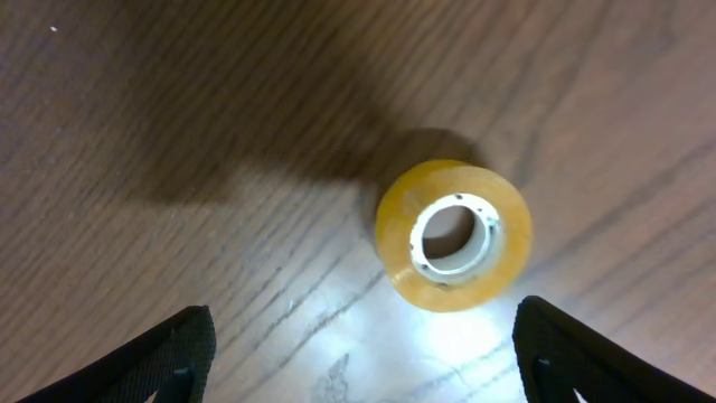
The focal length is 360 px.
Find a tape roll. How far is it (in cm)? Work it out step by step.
Position in the image: (445, 284)
Opposite edges: (376, 235), (530, 235)
Span in pixels = 530 - 376 = 154 px
Real span: about 5.5 cm
Depth = focal length * real span / span in pixels = 360 * 5.5 / 154 = 12.9 cm
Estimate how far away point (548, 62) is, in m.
0.135
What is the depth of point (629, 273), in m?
0.159
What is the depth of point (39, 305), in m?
0.138
